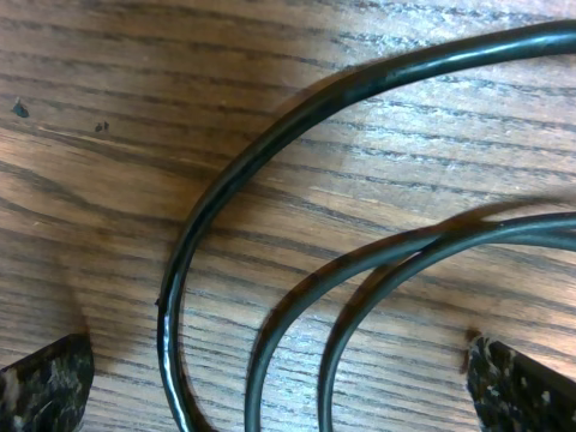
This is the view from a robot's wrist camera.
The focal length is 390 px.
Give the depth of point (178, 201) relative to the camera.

3.3 inches

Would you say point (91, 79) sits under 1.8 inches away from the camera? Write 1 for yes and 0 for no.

0

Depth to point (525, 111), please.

3.1 inches

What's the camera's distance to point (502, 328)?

3.7 inches

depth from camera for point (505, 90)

3.0 inches

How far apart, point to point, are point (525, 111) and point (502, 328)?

2.0 inches

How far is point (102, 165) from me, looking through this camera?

3.2 inches

